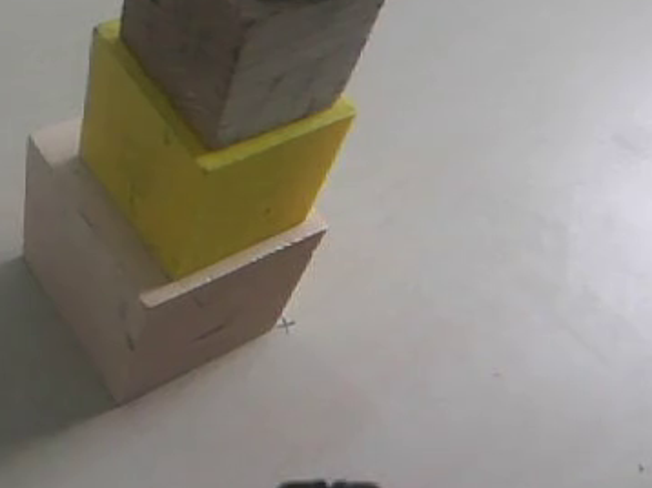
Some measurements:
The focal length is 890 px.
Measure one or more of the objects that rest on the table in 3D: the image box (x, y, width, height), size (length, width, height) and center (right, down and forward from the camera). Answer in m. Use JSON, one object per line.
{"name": "beige wooden block", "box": [24, 120, 302, 282], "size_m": [0.082, 0.075, 0.084], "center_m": [-0.065, 0.005, 0.354]}

